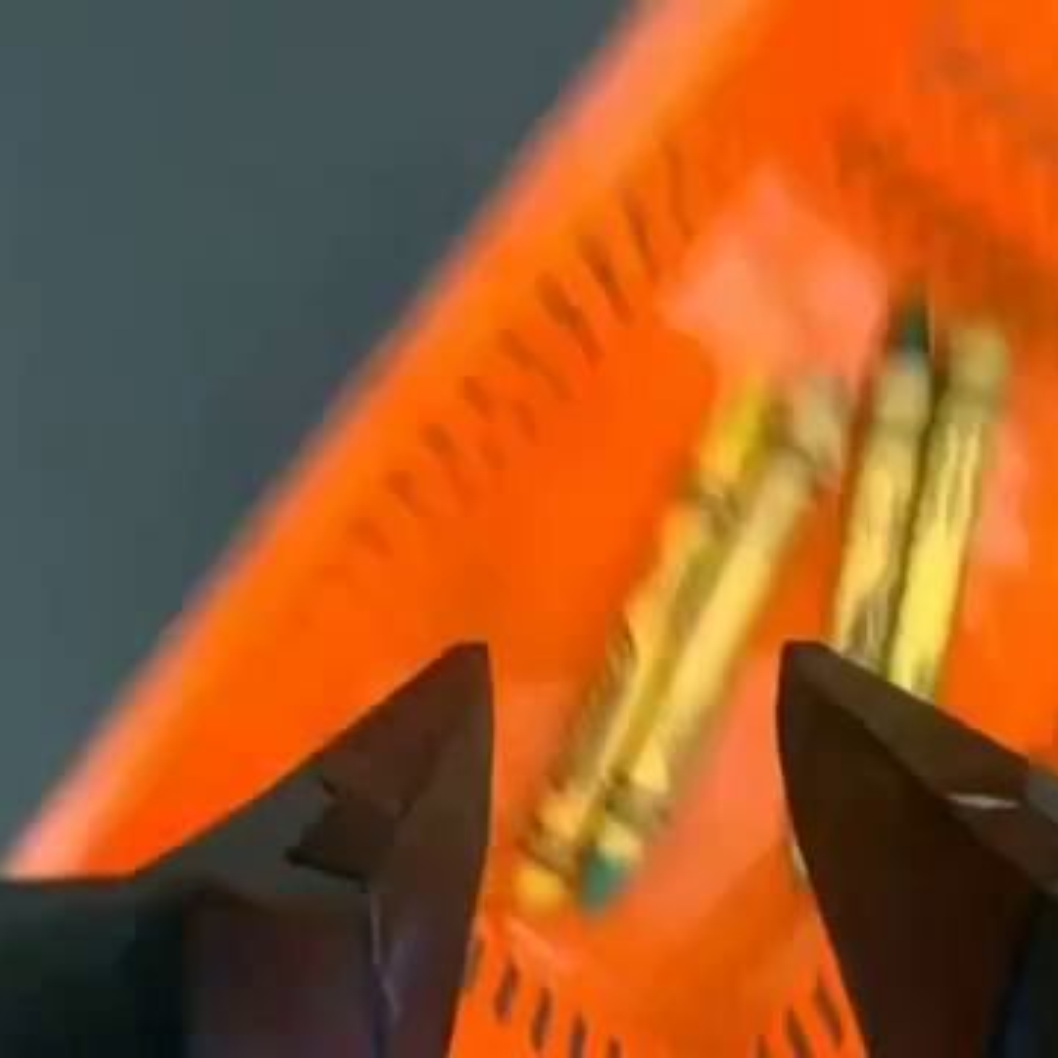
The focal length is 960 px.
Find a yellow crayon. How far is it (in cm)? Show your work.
Location: (697, 524)
Edges: (525, 910), (760, 387)
Apparent size = sqrt((760 - 525)^2 + (910 - 387)^2) = 573 px
Physical size ≈ 9.1 cm
Depth = focal length * physical size / apparent size = 960 * 9.1 / 573 = 15.2 cm
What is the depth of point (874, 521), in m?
0.14
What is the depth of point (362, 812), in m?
0.07
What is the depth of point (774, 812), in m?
0.15
